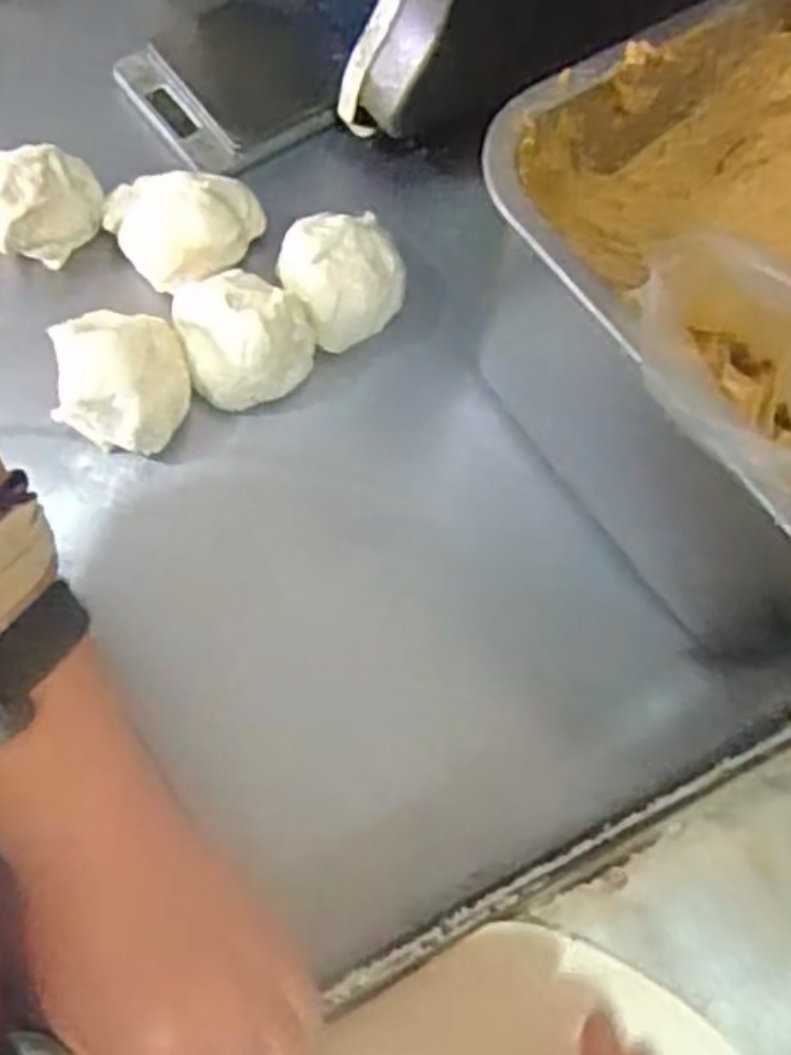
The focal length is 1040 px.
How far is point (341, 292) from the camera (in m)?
0.533
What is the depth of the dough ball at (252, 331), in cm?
53.6
